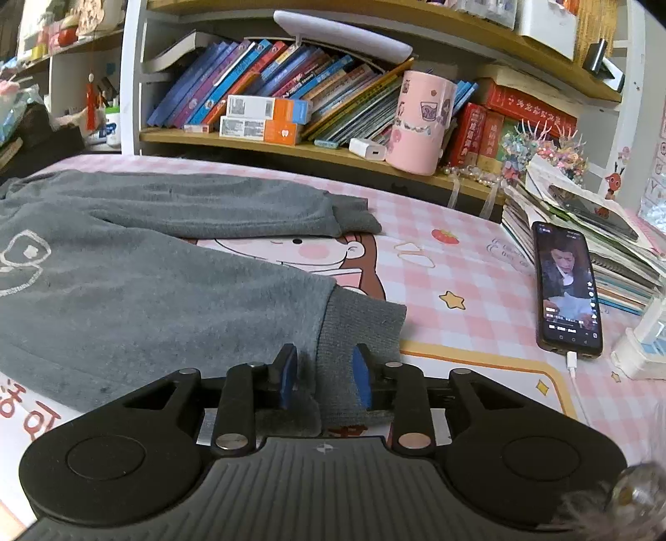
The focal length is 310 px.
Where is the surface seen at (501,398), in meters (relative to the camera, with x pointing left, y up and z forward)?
(-0.048, -0.033, 0.069)

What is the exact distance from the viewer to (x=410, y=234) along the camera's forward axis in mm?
351

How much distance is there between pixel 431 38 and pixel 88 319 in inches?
24.95

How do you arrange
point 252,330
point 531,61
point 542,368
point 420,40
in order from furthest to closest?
point 420,40 > point 531,61 > point 542,368 > point 252,330

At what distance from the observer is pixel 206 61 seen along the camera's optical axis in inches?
18.41

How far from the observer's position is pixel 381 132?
1.630 feet

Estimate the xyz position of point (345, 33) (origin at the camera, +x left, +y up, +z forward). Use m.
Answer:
(-0.031, 0.345, 0.339)

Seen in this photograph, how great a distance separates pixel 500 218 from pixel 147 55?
77.1 cm

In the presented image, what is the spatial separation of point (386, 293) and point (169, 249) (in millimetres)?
178

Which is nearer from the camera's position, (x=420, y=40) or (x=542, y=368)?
(x=542, y=368)

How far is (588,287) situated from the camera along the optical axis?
0.733 ft

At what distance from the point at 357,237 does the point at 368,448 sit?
11.02 inches

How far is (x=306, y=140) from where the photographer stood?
523mm

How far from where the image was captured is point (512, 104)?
424 mm

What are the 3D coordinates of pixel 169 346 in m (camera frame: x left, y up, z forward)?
(0.077, -0.035, 0.140)

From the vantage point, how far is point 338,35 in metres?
0.351

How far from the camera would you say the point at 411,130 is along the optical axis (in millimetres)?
410

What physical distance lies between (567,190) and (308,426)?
0.453m

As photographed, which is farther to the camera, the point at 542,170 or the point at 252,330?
the point at 542,170

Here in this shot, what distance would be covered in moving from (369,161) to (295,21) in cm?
25.4

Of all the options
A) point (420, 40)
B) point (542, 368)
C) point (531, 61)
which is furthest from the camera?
point (420, 40)

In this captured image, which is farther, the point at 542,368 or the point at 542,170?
the point at 542,170

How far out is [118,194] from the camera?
0.310m
